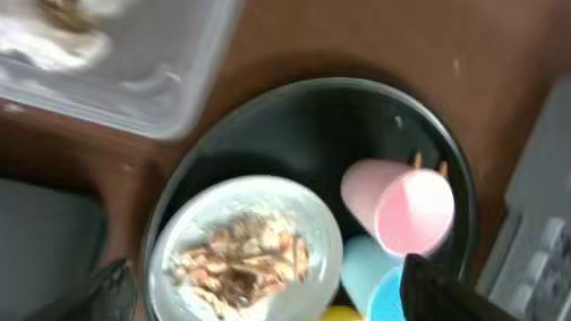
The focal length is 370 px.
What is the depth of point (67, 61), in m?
0.275
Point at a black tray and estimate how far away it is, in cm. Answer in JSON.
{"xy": [322, 123], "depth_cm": 36.5}
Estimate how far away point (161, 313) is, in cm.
33.3
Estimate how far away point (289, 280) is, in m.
0.379
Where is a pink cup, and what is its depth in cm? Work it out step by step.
Position in the image: (398, 196)
Edges: (342, 196), (452, 222)
Apparent size = sqrt((452 - 342)^2 + (222 - 196)^2) = 113 px
Actual size: about 10.2 cm
Depth = focal length * actual size / apparent size = 370 * 10.2 / 113 = 33.4 cm
